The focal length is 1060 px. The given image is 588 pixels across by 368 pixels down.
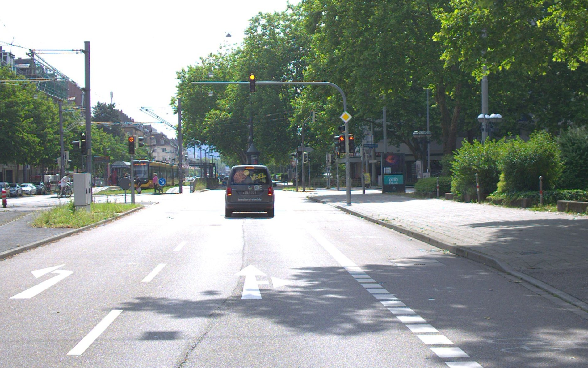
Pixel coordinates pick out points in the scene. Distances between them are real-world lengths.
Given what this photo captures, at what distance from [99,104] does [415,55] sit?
2010cm

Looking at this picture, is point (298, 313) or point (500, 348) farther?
point (298, 313)

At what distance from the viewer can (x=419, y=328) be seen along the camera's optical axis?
1029 centimetres

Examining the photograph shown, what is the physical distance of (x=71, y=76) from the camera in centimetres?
4876

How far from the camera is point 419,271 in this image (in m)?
16.9

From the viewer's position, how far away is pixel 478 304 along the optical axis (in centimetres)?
1234

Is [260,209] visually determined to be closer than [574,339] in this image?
No

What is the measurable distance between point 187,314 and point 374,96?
50981 millimetres

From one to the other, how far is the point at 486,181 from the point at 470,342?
104 feet

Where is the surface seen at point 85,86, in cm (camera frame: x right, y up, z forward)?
(-945, 437, 4788)

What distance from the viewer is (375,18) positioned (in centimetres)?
6091

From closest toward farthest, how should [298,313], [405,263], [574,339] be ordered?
[574,339] → [298,313] → [405,263]

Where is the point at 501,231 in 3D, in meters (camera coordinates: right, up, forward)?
(4.78, -1.08, 24.34)

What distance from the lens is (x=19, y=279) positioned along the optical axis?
1503cm

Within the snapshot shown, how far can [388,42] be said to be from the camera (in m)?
62.9

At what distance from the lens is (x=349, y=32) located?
6669 centimetres

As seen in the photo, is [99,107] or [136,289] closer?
[136,289]

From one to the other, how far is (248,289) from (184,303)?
1783 millimetres

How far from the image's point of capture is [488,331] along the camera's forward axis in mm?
10148

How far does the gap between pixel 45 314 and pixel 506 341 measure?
491cm

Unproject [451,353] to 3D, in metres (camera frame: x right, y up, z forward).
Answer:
(1.33, -1.41, 8.89)

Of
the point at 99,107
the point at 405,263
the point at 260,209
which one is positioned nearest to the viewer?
the point at 405,263

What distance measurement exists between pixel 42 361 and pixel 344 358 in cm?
243
